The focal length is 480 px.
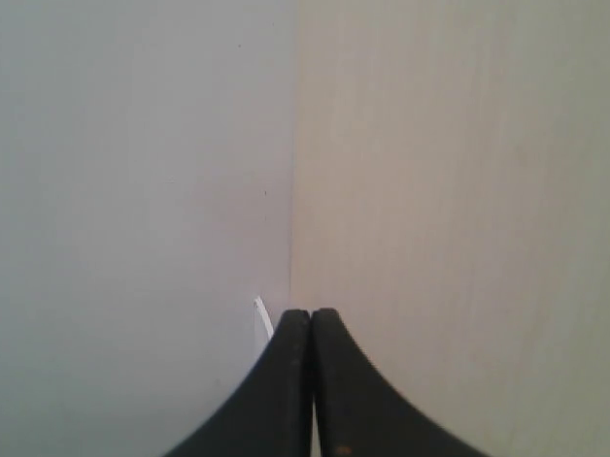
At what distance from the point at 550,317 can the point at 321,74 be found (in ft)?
1.256

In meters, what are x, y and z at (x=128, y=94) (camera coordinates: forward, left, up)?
(0.592, 0.219, 0.167)

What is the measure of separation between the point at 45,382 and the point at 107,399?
0.087 m

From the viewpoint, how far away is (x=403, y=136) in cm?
38.2

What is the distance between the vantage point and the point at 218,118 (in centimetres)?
63.0

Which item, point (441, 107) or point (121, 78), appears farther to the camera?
point (121, 78)

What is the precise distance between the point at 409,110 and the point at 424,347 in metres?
0.186

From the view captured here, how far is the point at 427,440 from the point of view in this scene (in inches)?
2.57

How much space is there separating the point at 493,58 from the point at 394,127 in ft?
0.400

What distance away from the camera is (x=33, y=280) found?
62.4 centimetres

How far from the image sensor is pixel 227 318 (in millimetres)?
725

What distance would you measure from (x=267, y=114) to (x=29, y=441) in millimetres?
569

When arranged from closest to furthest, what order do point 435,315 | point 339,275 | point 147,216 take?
1. point 435,315
2. point 339,275
3. point 147,216

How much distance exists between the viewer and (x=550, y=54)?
0.242 m

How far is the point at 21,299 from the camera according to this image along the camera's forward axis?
0.626 meters

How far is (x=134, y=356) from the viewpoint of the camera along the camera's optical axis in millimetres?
698

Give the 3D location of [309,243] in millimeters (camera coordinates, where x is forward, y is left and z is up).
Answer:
(625, -6, -19)

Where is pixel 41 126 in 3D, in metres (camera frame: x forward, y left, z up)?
(0.575, 0.317, 0.123)

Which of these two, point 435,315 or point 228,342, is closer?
point 435,315

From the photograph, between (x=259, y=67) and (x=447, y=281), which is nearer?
(x=447, y=281)

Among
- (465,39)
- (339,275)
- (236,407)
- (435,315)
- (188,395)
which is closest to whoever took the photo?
(236,407)

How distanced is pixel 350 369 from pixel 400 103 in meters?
0.329

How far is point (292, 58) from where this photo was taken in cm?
63.5
